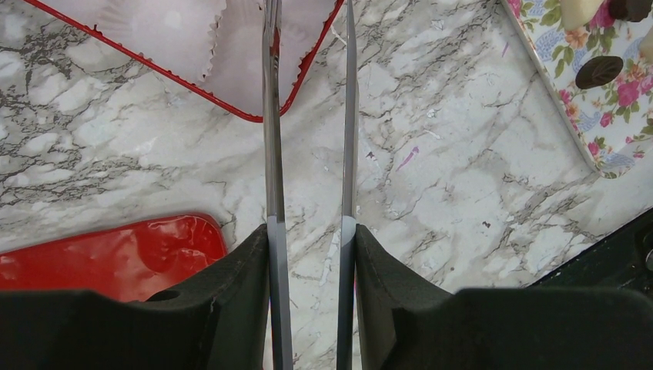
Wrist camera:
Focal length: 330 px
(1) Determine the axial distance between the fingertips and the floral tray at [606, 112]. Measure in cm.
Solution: It's 17.1cm.
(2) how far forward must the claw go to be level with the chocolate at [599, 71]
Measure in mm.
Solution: Estimated 174mm.
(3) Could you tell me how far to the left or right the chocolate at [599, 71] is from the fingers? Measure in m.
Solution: Looks like 0.239m to the right.
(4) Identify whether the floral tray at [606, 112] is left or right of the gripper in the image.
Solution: Pretty sure it's right.
